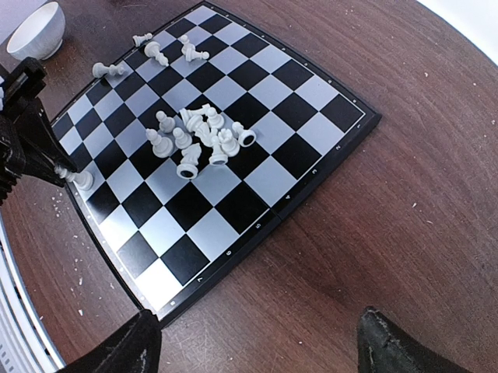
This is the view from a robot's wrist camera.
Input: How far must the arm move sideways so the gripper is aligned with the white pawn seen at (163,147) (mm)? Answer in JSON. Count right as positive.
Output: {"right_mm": -82}
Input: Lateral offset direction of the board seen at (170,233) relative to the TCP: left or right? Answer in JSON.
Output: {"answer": "left"}
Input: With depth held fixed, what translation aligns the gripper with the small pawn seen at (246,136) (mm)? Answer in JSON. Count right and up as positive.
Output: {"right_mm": -8, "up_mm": 37}
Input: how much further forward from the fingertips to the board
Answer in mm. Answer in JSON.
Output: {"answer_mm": 114}
